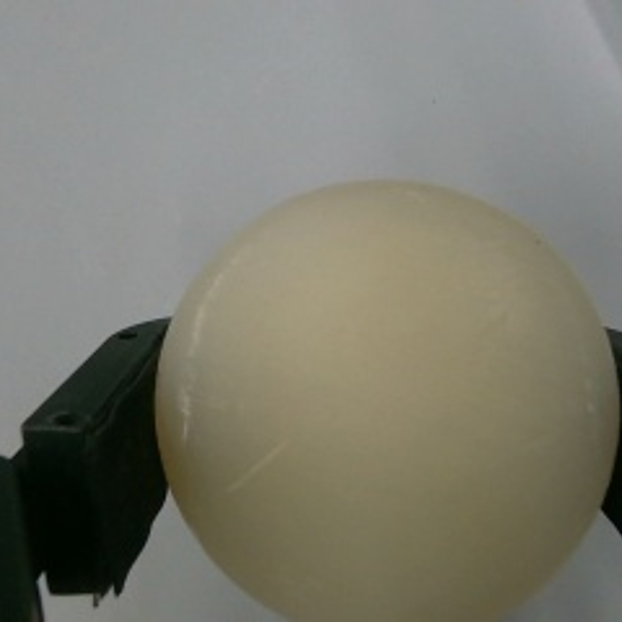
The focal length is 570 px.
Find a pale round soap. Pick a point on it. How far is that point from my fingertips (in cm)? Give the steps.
Where the fingertips would meet: at (359, 343), depth ≈ 11.2 cm
Pale round soap: at (387, 384), depth ≈ 7.1 cm
Forward = object depth − fingertip depth = 7.1 − 11.2 = -4.1 cm
Right of the fingertips ≈ 0.0 cm
Down from the fingertips ≈ 0.3 cm
Straight-line distance = √(forward² + right² + down²) = √((-4.1)² + 0.0² + 0.3²) = 4.1 cm
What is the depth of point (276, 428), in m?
0.07
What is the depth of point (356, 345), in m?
0.07
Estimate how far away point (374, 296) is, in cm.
7.2
